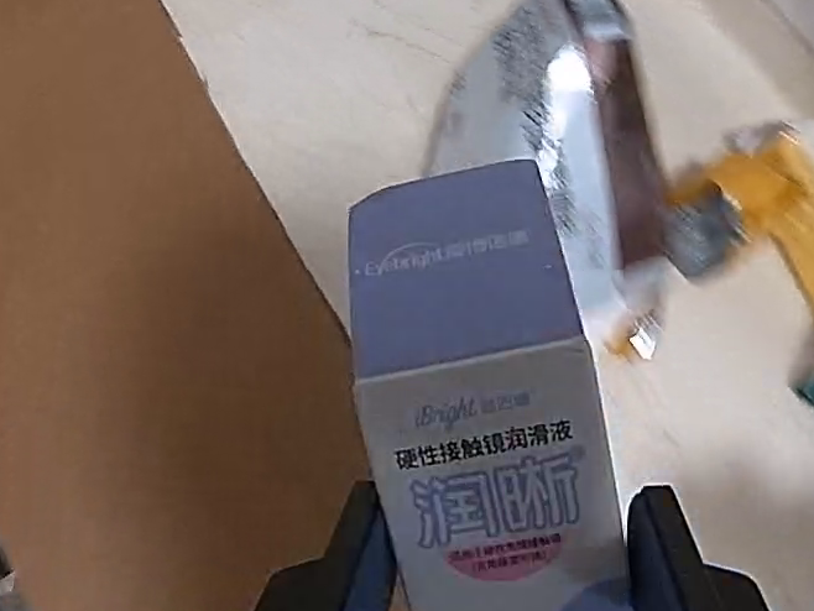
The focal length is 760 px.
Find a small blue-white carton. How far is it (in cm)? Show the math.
Pixel: (474, 363)
Edge pixels: (385, 513), (610, 463)
Apparent size = √((610 − 385)² + (513 − 463)²) = 230 px
Real size ≈ 3.2 cm
Distance = focal length × real size ÷ apparent size = 760 × 3.2 ÷ 230 = 10.6 cm
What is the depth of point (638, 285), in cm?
34.2
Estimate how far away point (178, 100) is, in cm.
32.8
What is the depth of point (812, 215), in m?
0.375
